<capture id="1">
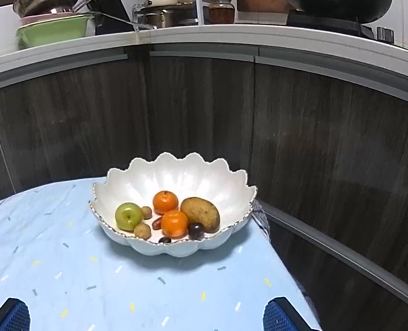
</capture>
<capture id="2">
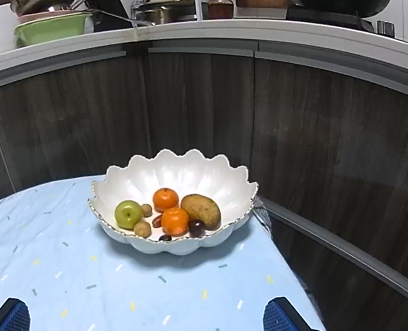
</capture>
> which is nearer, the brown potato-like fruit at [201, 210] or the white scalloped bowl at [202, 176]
brown potato-like fruit
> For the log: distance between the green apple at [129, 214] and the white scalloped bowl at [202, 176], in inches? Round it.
7
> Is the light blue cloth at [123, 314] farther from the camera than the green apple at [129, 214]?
no
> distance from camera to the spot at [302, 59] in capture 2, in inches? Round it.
19
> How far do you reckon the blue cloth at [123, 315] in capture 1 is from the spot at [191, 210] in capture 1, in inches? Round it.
8
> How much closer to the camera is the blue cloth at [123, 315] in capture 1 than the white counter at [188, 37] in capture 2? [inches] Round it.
13
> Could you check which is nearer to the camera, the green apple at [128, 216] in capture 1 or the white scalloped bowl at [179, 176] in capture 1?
green apple
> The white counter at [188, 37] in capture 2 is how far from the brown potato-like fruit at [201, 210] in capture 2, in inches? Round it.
17
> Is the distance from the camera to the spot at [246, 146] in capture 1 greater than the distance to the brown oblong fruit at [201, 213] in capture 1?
yes
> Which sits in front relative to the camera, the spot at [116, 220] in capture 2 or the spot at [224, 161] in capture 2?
spot at [116, 220] in capture 2
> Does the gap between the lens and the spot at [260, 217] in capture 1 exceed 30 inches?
no
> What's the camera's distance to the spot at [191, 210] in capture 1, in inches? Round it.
19
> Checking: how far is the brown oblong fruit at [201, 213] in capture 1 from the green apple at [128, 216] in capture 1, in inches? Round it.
5
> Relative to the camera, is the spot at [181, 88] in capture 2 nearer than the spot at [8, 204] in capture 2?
no
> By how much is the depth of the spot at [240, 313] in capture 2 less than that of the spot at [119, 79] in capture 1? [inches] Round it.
17
